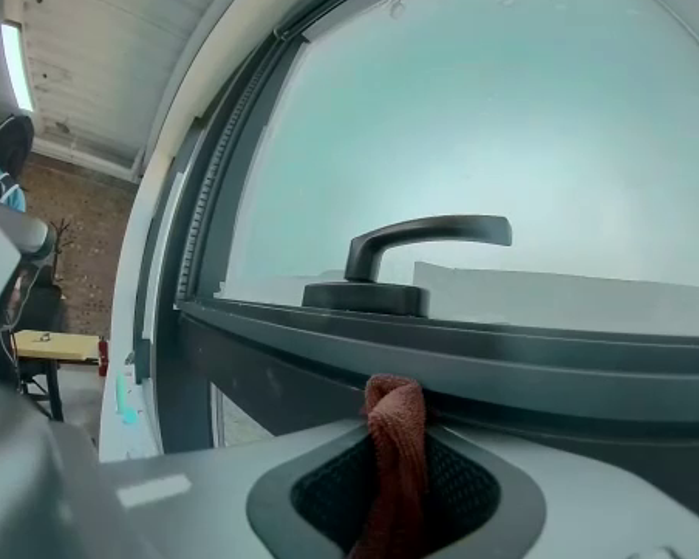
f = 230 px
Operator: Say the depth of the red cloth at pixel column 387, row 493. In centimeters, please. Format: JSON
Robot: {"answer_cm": 8}
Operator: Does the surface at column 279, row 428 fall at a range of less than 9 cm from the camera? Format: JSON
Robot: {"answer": false}
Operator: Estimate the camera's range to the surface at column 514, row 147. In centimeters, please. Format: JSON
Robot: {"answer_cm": 15}
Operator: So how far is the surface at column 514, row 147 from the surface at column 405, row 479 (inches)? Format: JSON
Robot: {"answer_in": 9}
